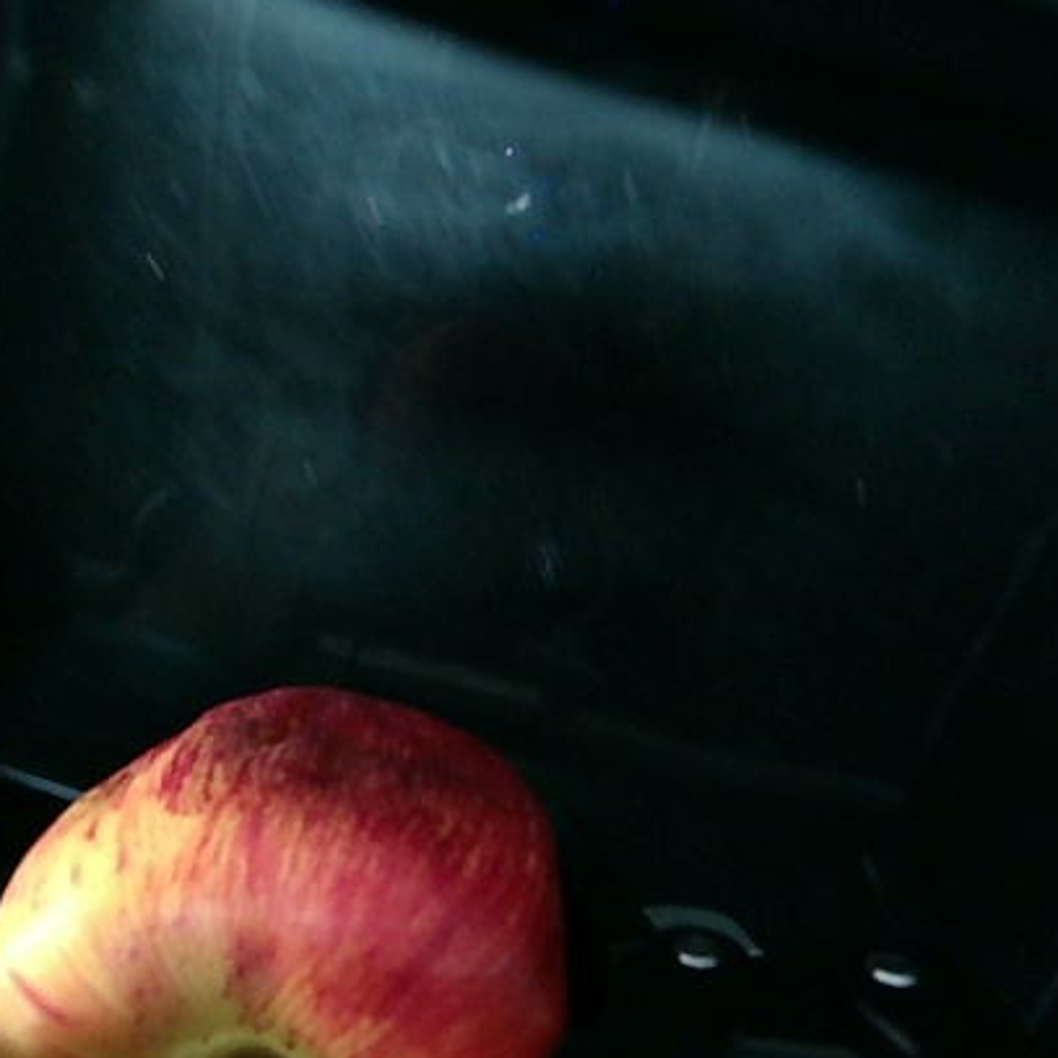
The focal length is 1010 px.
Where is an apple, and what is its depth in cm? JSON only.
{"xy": [279, 890], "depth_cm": 9.6}
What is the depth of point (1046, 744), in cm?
22.8
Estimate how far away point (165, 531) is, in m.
0.25
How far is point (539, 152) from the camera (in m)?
0.21
